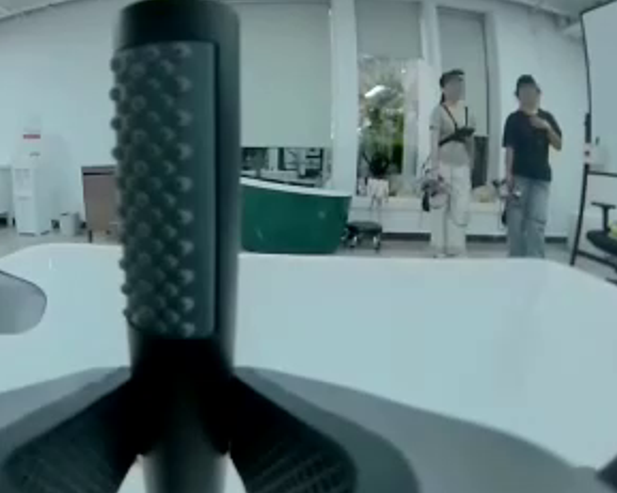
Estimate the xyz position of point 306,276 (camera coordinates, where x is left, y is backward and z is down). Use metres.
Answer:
(0.004, -0.754, 0.068)

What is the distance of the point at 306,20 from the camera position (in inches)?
113.75

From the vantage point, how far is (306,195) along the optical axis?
8.409 feet

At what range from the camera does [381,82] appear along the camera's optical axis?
10.487ft

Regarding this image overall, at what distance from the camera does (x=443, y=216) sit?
9.039 ft

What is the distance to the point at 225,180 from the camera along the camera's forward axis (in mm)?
96

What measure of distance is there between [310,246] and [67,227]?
7.865ft

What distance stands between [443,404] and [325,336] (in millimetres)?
380

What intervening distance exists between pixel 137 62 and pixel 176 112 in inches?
0.80

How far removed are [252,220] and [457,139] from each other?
1761 mm

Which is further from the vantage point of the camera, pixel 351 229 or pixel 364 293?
pixel 351 229

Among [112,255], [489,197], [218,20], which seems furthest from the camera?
[489,197]

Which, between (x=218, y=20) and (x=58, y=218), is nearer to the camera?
(x=218, y=20)

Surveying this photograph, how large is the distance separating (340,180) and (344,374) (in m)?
2.733

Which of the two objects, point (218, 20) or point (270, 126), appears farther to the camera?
point (270, 126)

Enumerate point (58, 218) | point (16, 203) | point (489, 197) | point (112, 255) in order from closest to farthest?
point (112, 255), point (16, 203), point (58, 218), point (489, 197)

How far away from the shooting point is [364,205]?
341.3cm

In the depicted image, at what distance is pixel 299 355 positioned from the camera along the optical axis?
30.17 inches

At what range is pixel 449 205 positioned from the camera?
268.7 centimetres

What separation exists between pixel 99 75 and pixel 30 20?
120.0 centimetres

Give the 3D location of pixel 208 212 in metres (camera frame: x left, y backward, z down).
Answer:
(0.030, -0.095, -0.010)

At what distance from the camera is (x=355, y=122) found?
3.196 meters

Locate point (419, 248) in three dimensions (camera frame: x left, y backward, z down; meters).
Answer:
(-1.081, -3.285, 0.030)
